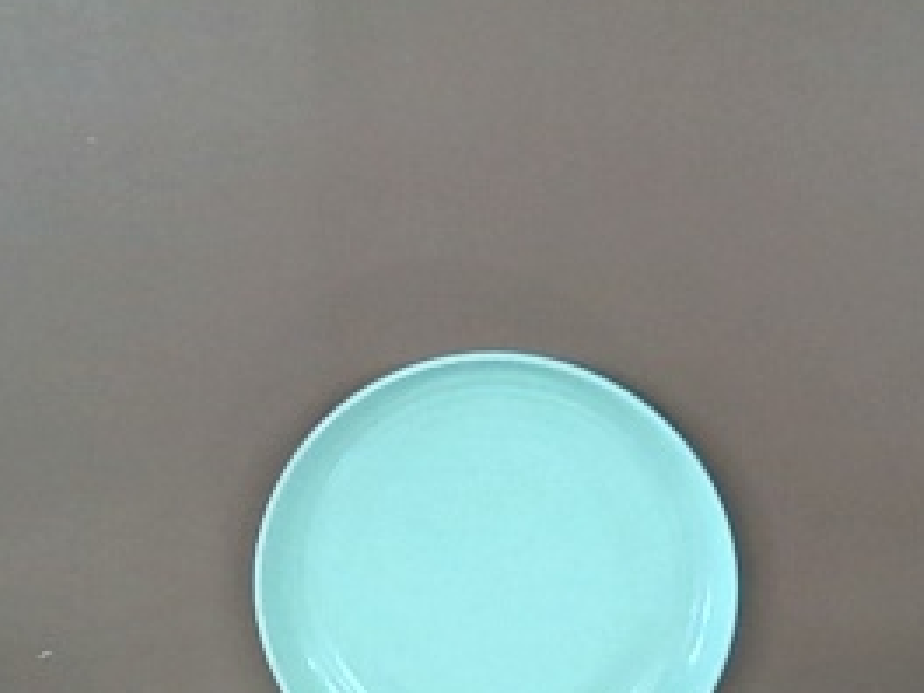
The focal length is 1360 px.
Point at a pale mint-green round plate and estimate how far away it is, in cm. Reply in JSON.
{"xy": [498, 544], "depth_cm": 57.1}
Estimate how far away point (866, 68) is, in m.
0.54
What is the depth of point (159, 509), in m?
0.58
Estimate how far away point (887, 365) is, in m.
0.56
